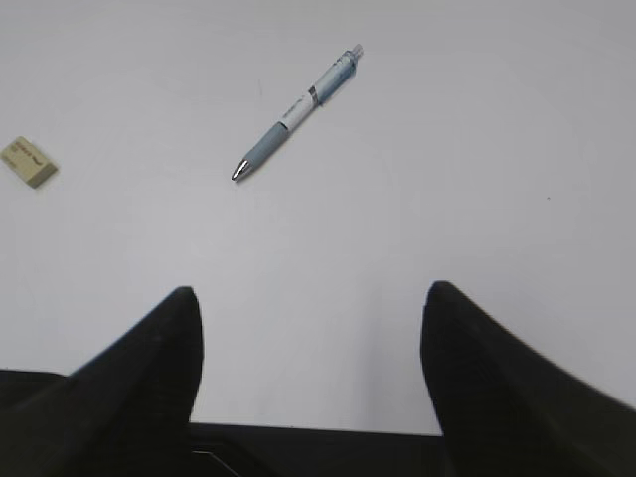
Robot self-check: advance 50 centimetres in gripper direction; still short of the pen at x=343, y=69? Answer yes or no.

no

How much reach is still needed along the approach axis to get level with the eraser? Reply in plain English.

About 23 centimetres, forward only.

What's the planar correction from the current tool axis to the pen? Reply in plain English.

3 centimetres right and 3 centimetres up should do it.

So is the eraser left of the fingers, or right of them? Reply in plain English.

Left.

